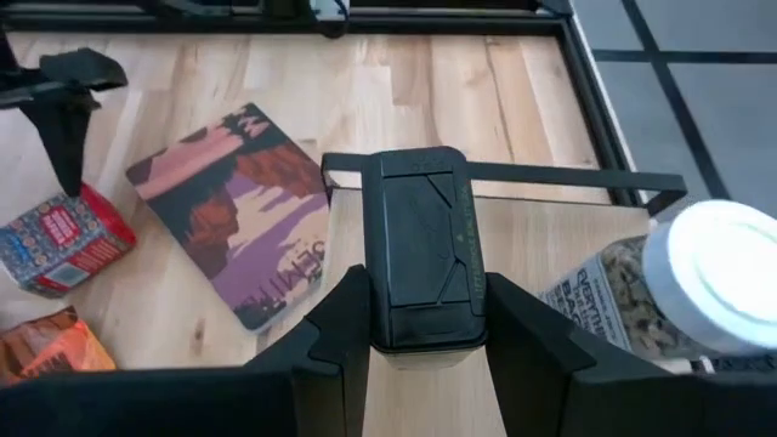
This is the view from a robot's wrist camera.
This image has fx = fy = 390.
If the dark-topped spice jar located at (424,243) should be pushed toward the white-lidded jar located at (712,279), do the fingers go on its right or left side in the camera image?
left
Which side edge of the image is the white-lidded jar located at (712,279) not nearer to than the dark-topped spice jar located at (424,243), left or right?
left
